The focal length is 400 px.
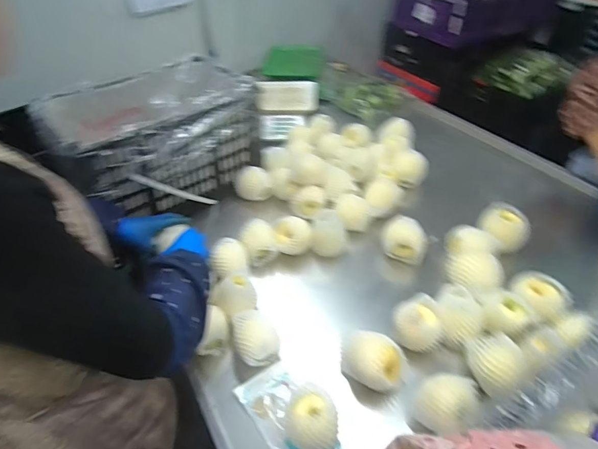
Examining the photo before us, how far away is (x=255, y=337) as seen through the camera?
73.2 centimetres

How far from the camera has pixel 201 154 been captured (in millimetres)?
968

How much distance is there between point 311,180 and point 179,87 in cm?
49.0

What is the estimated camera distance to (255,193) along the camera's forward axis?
1064mm

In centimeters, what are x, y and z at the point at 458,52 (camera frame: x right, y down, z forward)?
(63.1, -69.6, 164.4)

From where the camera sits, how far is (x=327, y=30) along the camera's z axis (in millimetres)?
1693

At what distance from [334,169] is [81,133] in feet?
2.25

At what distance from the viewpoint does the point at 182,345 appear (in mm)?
548

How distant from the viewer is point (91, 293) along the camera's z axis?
470 mm

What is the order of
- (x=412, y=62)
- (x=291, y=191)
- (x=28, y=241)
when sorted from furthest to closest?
(x=412, y=62)
(x=291, y=191)
(x=28, y=241)

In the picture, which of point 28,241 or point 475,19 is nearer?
point 28,241

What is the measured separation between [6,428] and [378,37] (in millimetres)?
1985

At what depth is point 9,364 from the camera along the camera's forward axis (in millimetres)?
408

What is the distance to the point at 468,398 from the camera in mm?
655

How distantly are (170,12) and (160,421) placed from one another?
1.31 m

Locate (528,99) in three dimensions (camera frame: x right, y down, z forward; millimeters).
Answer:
(867, -488, 1618)

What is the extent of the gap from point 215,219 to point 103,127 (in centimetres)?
41.6

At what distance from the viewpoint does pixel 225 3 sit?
143.8cm

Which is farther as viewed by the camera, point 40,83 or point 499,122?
point 499,122

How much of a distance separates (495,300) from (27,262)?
2.457 ft

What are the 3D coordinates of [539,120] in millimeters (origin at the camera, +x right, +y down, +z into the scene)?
(905, -405, 1617)

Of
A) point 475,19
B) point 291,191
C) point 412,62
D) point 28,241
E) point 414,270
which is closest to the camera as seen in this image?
point 28,241

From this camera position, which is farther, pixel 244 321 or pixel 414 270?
pixel 414 270
